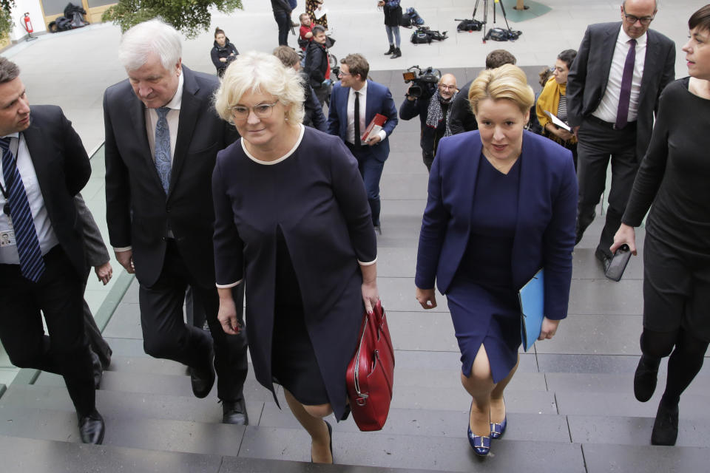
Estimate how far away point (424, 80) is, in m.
6.102
